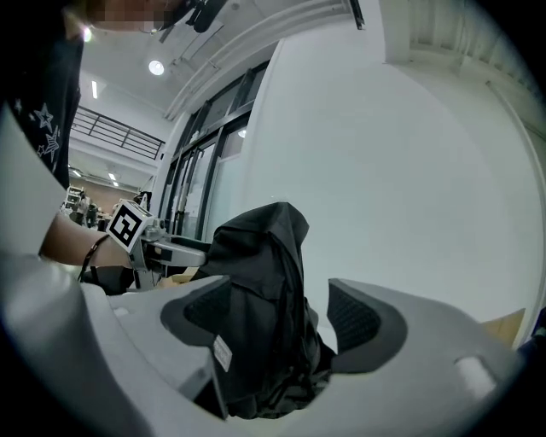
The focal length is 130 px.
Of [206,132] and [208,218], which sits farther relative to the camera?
[206,132]

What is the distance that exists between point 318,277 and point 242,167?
0.809m

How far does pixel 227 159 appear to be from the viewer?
1590mm

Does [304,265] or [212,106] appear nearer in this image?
[304,265]

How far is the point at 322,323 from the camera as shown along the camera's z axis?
431 millimetres

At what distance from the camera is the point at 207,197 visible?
1585 mm

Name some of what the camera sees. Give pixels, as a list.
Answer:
- small label (222, 351)

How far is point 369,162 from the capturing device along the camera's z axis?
1.606ft

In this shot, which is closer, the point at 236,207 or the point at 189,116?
the point at 236,207

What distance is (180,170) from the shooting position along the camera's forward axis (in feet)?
8.091

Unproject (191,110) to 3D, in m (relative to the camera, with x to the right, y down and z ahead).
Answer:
(-2.634, -3.374, 2.993)

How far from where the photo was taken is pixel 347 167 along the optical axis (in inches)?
21.32

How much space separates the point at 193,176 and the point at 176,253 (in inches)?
93.49

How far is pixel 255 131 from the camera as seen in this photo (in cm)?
88.4

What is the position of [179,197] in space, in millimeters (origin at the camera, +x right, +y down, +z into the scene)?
(-1678, -334, 1978)

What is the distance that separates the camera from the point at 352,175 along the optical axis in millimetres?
525

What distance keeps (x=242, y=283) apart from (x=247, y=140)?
99.5 centimetres

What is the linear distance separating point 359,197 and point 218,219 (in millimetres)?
1403
